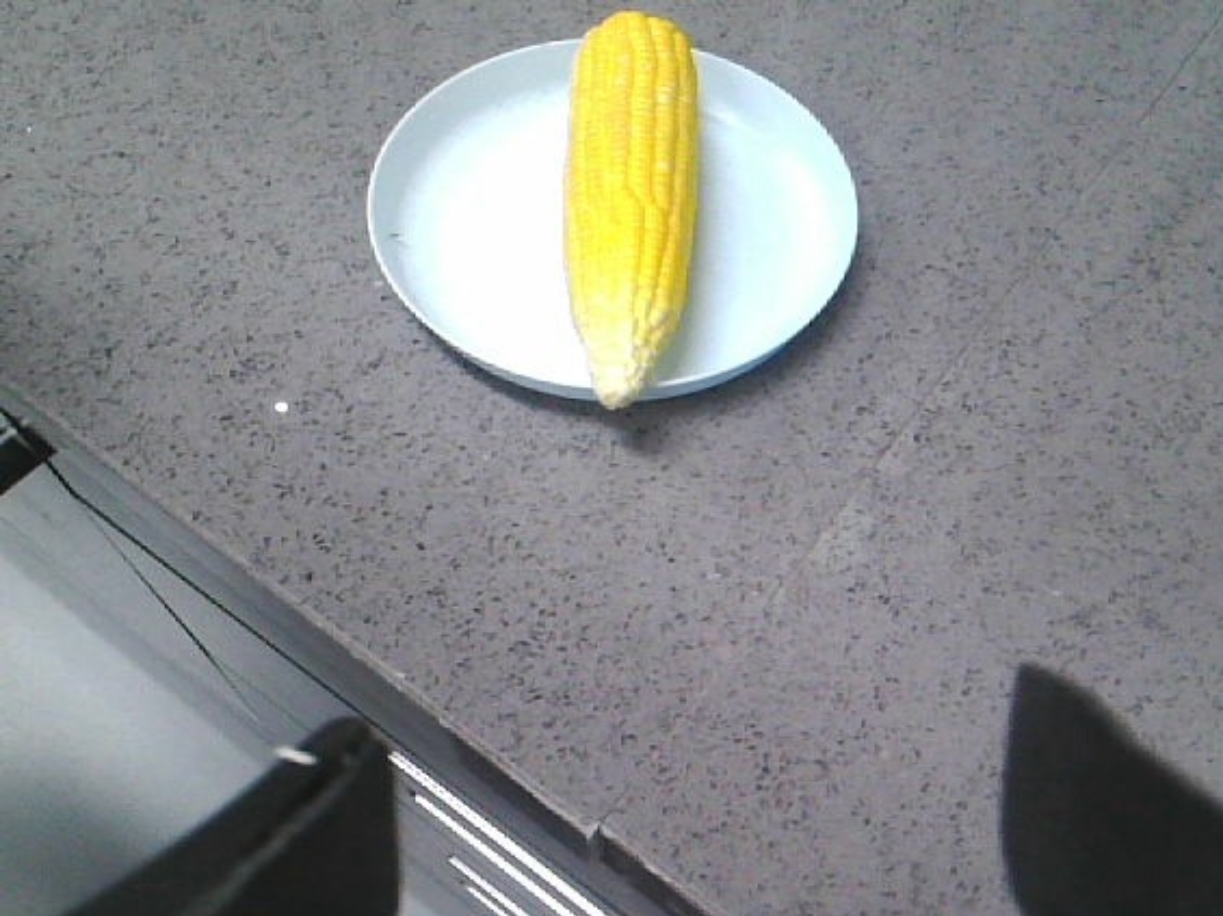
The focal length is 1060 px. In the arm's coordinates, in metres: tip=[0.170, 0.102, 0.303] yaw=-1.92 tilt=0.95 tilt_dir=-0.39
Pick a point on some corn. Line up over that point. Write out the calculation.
Corn: at (633, 109)
Where the gripper would land: below the picture
Error right in the picture ~ -0.015 m
Error up in the picture ~ 0.289 m
Picture right, in the arm's axes = (cos(yaw), sin(yaw)) = (cos(-1.92), sin(-1.92)) = (-0.342, -0.940)
Picture up, in the arm's axes = (-sin(yaw), cos(yaw)) = (0.940, -0.342)
Move = error right * picture right + error up * picture up = -0.015 * (-0.342, -0.940) + 0.289 * (0.940, -0.342) = (0.277, -0.085) m
New position = tip + move = (0.170, 0.102) + (0.277, -0.085) = (0.447, 0.017) m
Distance to move = sqrt(0.277**2 + (-0.085)**2) = 0.290 m
Already lined up (within 0.02 m)? 0.290 >= 0.02, so no
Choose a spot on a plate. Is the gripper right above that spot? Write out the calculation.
Plate: at (464, 204)
Where the gripper would land: below the picture
Error right in the picture ~ -0.081 m
Error up in the picture ~ 0.291 m
Picture right, in the arm's axes = (cos(yaw), sin(yaw)) = (cos(-1.92), sin(-1.92)) = (-0.342, -0.940)
Picture up, in the arm's axes = (-sin(yaw), cos(yaw)) = (0.940, -0.342)
Move = error right * picture right + error up * picture up = -0.081 * (-0.342, -0.940) + 0.291 * (0.940, -0.342) = (0.301, -0.023) m
New position = tip + move = (0.170, 0.102) + (0.301, -0.023) = (0.471, 0.079) m
Distance to move = sqrt(0.301**2 + (-0.023)**2) = 0.302 m
Lined up (within 0.02 m)? 0.302 >= 0.02, so no
